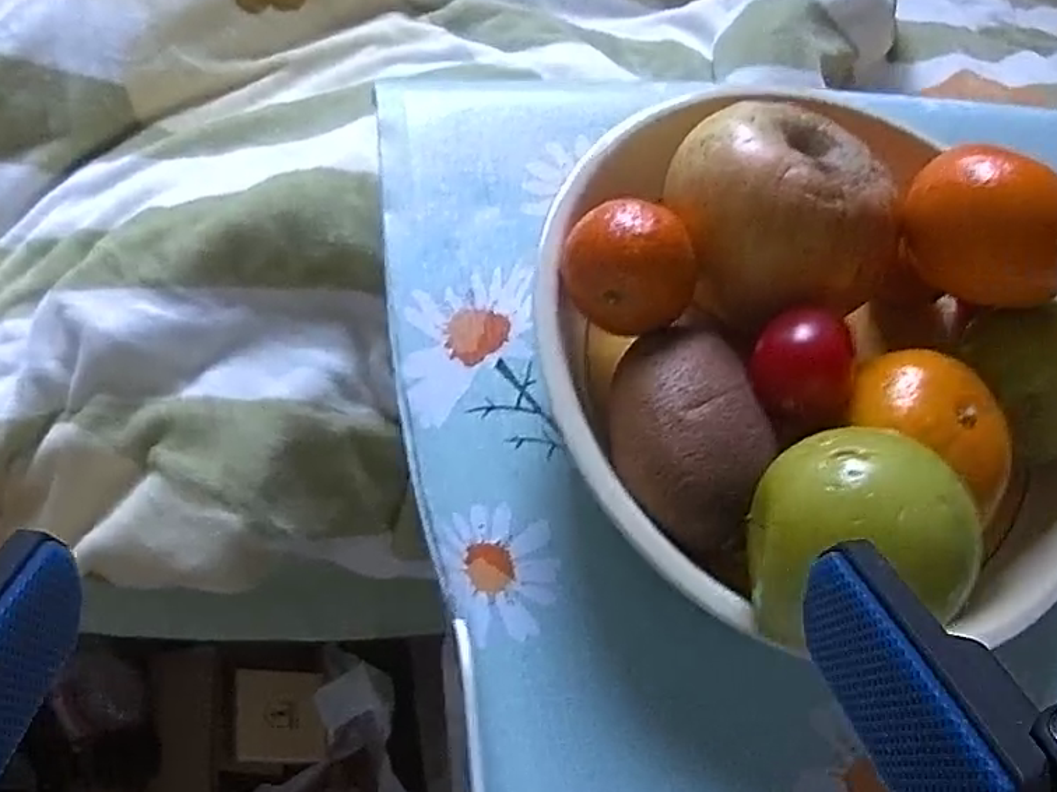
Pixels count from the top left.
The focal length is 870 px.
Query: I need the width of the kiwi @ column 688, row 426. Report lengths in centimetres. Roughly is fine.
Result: 4 centimetres.
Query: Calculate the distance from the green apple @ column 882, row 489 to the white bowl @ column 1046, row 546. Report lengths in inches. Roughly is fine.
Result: 4 inches.
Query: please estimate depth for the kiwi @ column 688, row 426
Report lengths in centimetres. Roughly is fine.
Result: 20 centimetres.
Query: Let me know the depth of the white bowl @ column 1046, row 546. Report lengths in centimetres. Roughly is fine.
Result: 21 centimetres.
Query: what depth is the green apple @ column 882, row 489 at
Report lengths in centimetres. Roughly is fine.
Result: 16 centimetres.
